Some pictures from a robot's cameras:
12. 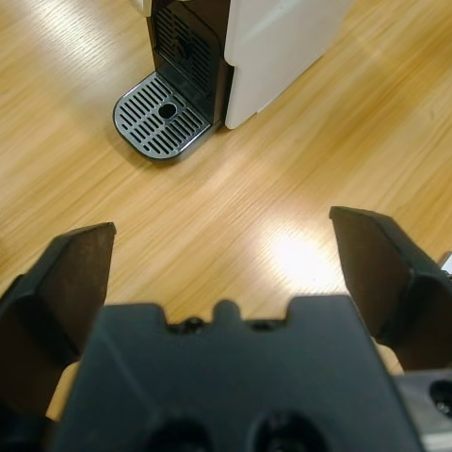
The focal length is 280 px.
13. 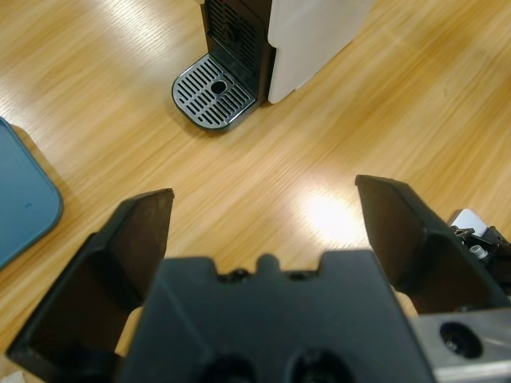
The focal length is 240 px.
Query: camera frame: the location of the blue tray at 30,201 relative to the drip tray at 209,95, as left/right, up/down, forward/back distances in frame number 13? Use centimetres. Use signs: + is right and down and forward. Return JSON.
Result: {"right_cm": -19.6, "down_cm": 12.7, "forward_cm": -2.2}
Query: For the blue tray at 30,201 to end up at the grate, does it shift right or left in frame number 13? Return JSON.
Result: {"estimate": "right"}
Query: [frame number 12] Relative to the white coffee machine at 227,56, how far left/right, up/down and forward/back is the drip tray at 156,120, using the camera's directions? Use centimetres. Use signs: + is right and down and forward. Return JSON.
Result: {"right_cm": -7.1, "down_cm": 0.9, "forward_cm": 8.6}
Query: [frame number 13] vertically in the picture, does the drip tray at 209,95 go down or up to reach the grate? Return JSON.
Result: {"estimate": "up"}
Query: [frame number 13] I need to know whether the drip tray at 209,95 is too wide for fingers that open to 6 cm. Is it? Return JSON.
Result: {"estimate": true}
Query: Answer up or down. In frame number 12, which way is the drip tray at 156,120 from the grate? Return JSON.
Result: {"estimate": "down"}
